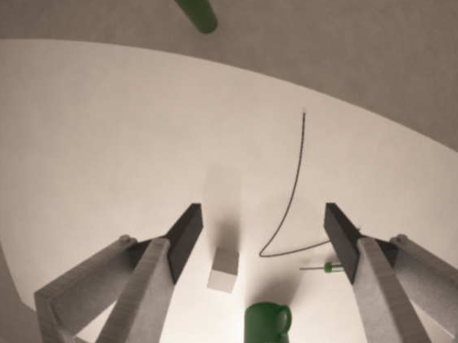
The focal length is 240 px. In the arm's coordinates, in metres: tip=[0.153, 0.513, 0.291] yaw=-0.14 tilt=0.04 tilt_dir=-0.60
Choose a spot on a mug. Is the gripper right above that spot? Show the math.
Mug: at (267, 331)
Going straight down, the gripper lands at: (257, 147)
Gap right in the image ≈ 0.011 m
Gap up in the image ≈ -0.288 m
Image right, in the arm's axes = (cos(yaw), sin(yaw)) = (cos(-0.14), sin(-0.14)) = (0.990, -0.140)
Image up, in the arm's axes = (-sin(yaw), cos(yaw)) = (0.140, 0.990)
Move = gap right × image right + gap up × image up = 0.011 × (0.990, -0.140) + (-0.288) × (0.140, 0.990) = (-0.029, -0.287) m
New position = tip + move = (0.153, 0.513) + (-0.029, -0.287) = (0.124, 0.226) m
Length of the move = √((-0.029)² + (-0.287)²) = 0.288 m
Lined up (within 0.02 m)? 0.288 ≥ 0.02, so no
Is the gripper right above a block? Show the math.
Block: at (223, 270)
Going straight down, the gripper lands at: (257, 147)
Gap right in the image ≈ -0.050 m
Gap up in the image ≈ -0.164 m
Image right, in the arm's axes = (cos(yaw), sin(yaw)) = (cos(-0.14), sin(-0.14)) = (0.990, -0.140)
Image up, in the arm's axes = (-sin(yaw), cos(yaw)) = (0.140, 0.990)
Move = gap right × image right + gap up × image up = -0.050 × (0.990, -0.140) + (-0.164) × (0.140, 0.990) = (-0.072, -0.155) m
New position = tip + move = (0.153, 0.513) + (-0.072, -0.155) = (0.081, 0.358) m
Length of the move = √((-0.072)² + (-0.155)²) = 0.171 m
Lined up (within 0.02 m)? 0.171 ≥ 0.02, so no
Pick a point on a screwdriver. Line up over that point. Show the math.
Screwdriver: at (328, 268)
Going straight down, the gripper lands at: (257, 147)
Gap right in the image ≈ 0.115 m
Gap up in the image ≈ -0.198 m
Image right, in the arm's axes = (cos(yaw), sin(yaw)) = (cos(-0.14), sin(-0.14)) = (0.990, -0.140)
Image up, in the arm's axes = (-sin(yaw), cos(yaw)) = (0.140, 0.990)
Move = gap right × image right + gap up × image up = 0.115 × (0.990, -0.140) + (-0.198) × (0.140, 0.990) = (0.086, -0.212) m
New position = tip + move = (0.153, 0.513) + (0.086, -0.212) = (0.239, 0.301) m
Length of the move = √(0.086² + (-0.212)²) = 0.229 m
Lined up already (within 0.02 m)? 0.229 ≥ 0.02, so no
